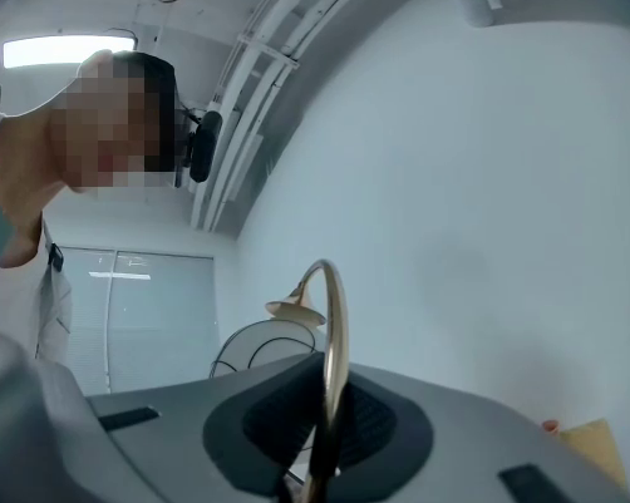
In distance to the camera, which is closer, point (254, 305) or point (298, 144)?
point (298, 144)

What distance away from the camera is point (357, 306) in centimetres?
71.6

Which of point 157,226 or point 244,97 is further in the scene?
point 157,226

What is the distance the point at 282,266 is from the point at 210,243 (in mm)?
1534

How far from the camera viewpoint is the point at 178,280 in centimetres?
188.4

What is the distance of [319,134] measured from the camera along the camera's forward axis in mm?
1107

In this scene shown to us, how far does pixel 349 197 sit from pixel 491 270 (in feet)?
2.012

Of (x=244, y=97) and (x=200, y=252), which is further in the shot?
(x=200, y=252)

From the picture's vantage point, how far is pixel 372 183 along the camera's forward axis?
0.728 metres

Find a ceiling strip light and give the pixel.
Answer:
(57, 52)

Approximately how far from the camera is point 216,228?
2415mm

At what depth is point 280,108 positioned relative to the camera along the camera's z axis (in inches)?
63.58

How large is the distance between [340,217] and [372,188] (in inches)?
7.78

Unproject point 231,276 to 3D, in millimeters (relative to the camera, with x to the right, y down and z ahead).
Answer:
(-1027, 299, 2224)

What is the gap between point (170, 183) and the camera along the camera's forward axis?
1.807 m

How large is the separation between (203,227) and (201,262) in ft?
1.647

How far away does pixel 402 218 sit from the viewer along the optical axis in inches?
23.80

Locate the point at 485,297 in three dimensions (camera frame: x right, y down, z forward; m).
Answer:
(0.433, 0.113, 0.371)
